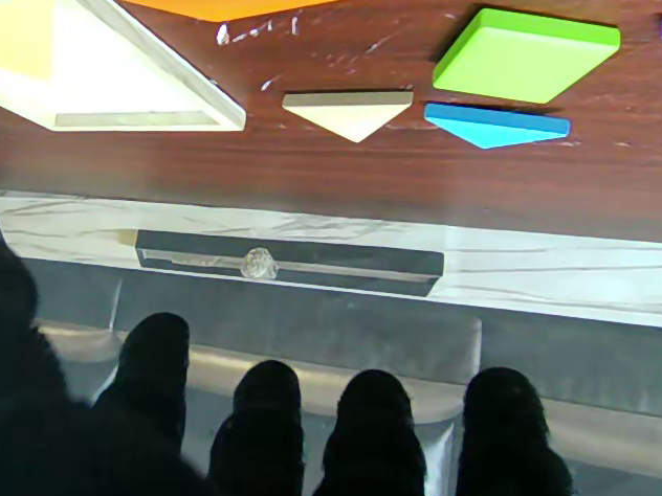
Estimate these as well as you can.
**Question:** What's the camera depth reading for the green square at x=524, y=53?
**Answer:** 22.1 centimeters

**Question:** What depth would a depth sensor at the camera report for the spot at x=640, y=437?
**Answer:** 56.9 centimeters

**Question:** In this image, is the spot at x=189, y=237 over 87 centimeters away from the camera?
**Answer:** no

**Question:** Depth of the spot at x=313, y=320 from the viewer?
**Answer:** 64.8 centimeters

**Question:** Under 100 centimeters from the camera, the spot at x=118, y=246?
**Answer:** yes

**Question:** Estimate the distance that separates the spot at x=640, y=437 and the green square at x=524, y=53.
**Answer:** 46.7 centimeters

